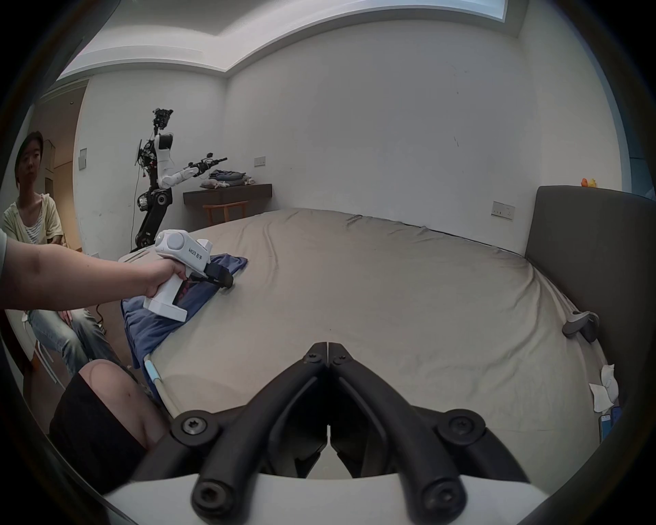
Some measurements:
Which one is deeper in the image, pixel (185, 143) or pixel (276, 386)?
=> Pixel (185, 143).
Given pixel (454, 362) and pixel (446, 141), return the one farther from the camera.
=> Pixel (446, 141).
Estimate the true distance between pixel (276, 386) and pixel (454, 228).
=> About 143.2cm.
Guess how far pixel (470, 405) is from the lens.
=> About 18.7cm.
What's the depth to pixel (454, 228)?
=> About 114.8cm.
Estimate how far from the lens pixel (472, 269) is.
=> About 63.7cm.
